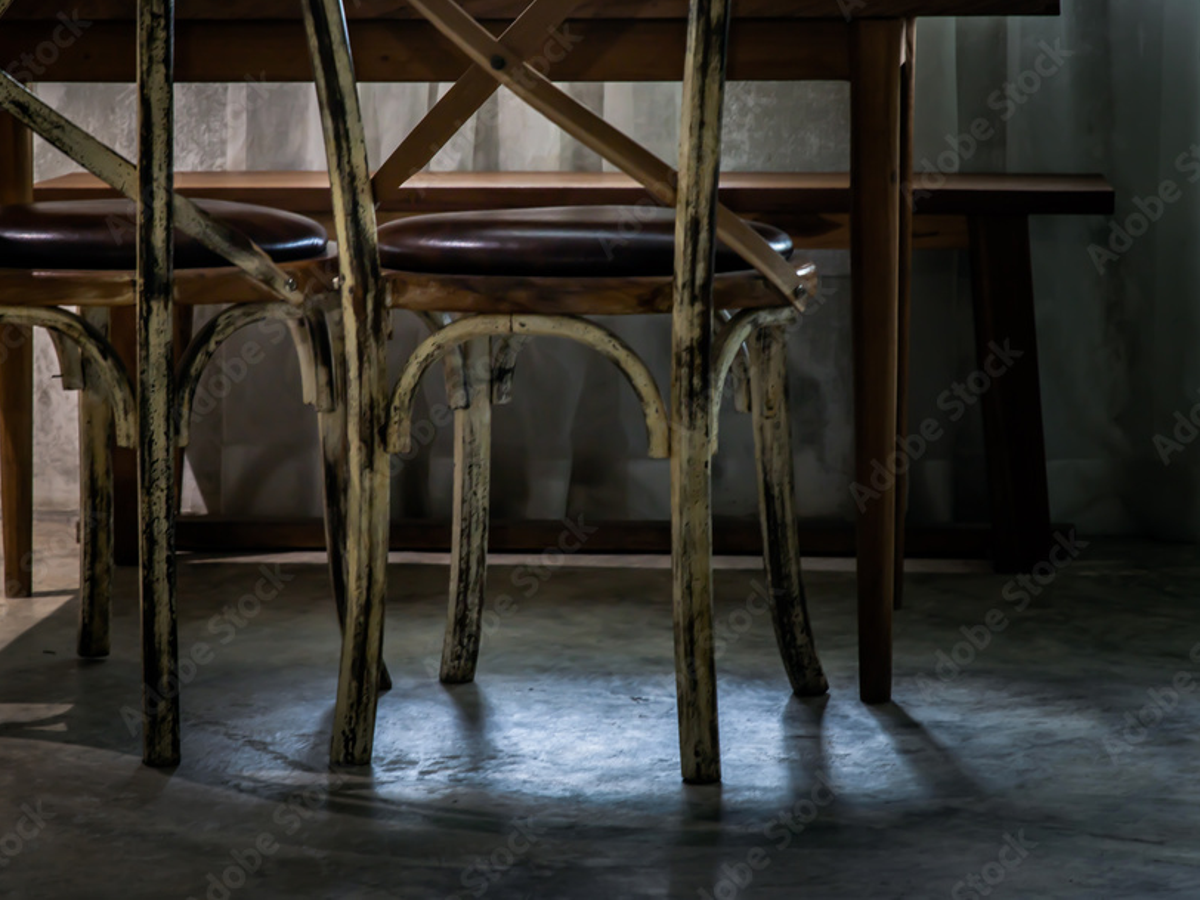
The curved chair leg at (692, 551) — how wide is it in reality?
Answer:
0.1 ft
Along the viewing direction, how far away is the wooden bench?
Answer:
9.4 ft
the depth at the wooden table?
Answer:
7.4 ft
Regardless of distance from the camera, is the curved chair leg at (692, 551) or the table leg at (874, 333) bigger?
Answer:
the table leg
